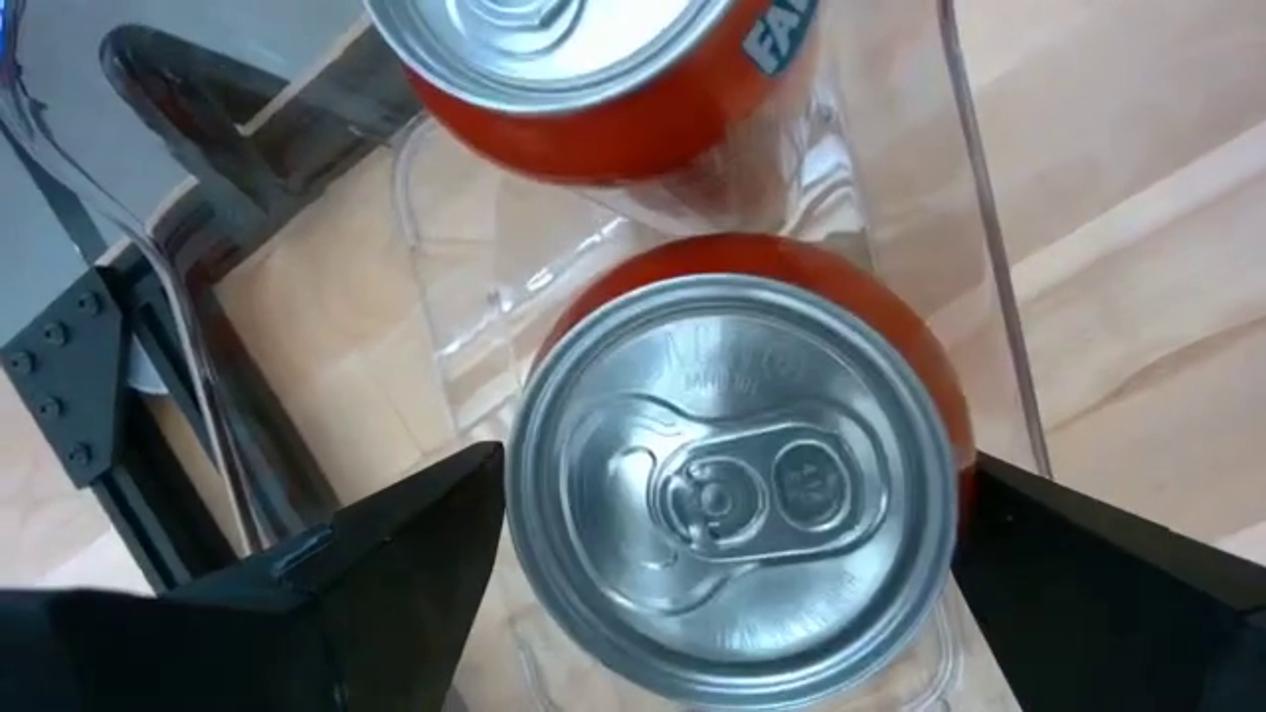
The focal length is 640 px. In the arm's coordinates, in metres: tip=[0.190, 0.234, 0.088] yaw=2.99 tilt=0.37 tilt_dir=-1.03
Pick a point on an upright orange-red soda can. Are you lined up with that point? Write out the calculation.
Upright orange-red soda can: at (742, 493)
Spot straight below the gripper: (697, 474)
Error right in the picture ≈ 0.010 m
Error up in the picture ≈ 0.003 m
Picture right, in the arm's axes = (cos(yaw), sin(yaw)) = (cos(2.99), sin(2.99)) = (-0.989, 0.151)
Picture up, in the arm's axes = (-sin(yaw), cos(yaw)) = (-0.151, -0.989)
Move = error right × picture right + error up × picture up = 0.010 × (-0.989, 0.151) + 0.003 × (-0.151, -0.989) = (-0.010, -0.001) m
New position = tip + move = (0.190, 0.234) + (-0.010, -0.001) = (0.180, 0.233) m
Length of the move = √((-0.010)² + (-0.001)²) = 0.010 m
Lined up (within 0.02 m)? 0.010 < 0.02, so yes
